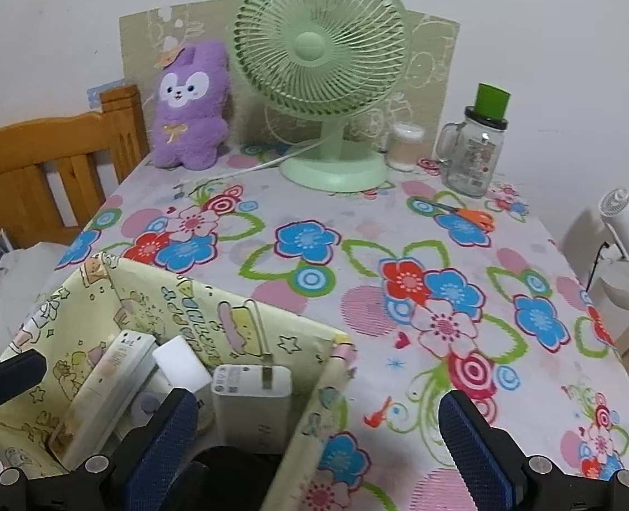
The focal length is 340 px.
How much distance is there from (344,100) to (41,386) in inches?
16.60

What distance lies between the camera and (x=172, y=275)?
20.7 cm

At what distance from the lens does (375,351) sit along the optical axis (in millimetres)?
287

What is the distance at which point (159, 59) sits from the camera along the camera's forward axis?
1.681ft

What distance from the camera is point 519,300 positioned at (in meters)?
0.35

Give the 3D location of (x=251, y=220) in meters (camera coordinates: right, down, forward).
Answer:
(-0.079, -0.045, 0.430)

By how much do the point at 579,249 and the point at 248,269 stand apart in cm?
91.0

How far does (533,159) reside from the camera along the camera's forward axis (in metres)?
0.62

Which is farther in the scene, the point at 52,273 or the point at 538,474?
the point at 52,273

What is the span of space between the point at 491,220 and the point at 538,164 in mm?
307

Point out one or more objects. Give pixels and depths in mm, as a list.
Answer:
- green desk fan (321,66): 349 mm
- cotton-swab jar (407,144): 550 mm
- yellow cartoon-print fabric bin (188,305): 208 mm
- white remote (107,393): 193 mm
- purple plush rabbit (190,105): 485 mm

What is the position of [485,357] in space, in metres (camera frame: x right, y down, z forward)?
(0.164, 0.093, 0.286)

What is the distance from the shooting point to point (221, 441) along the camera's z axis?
0.21m

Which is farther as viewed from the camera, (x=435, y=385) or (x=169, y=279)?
(x=435, y=385)

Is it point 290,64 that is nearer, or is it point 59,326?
point 59,326

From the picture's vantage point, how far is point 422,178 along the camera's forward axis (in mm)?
563

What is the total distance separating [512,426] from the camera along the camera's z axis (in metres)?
0.23

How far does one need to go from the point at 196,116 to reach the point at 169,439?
51.9 centimetres
